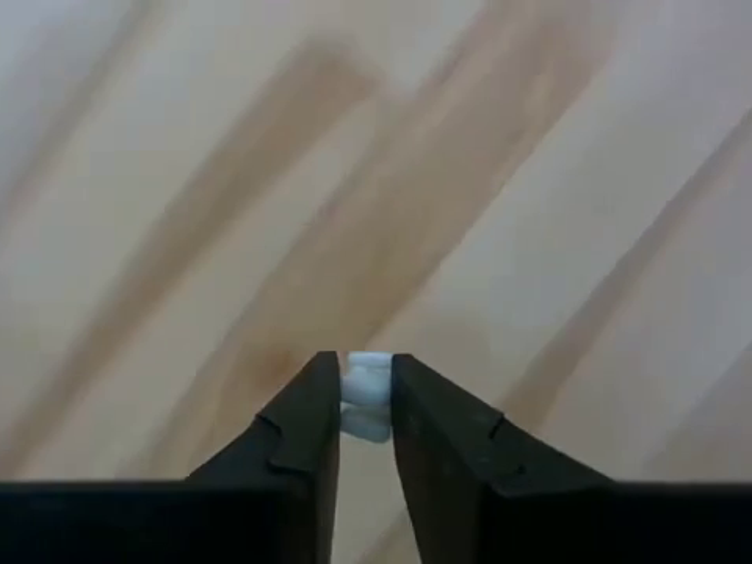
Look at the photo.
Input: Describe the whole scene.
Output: Two dark gripper fingers reach in from the bottom of the view and hold a small, whitish object between their tips. Behind them is a blurry, pale wood-like surface with brown diagonal streaks. Nothing else is clearly visible on it.
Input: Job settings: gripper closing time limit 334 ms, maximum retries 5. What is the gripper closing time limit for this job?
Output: 334 ms
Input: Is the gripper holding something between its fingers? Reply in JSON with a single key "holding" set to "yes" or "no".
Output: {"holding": "yes"}
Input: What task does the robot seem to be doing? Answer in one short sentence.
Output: The gripper seems to be picking up or carrying a small object over a wooden surface.
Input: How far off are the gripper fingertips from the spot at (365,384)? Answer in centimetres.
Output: 0.3 cm.
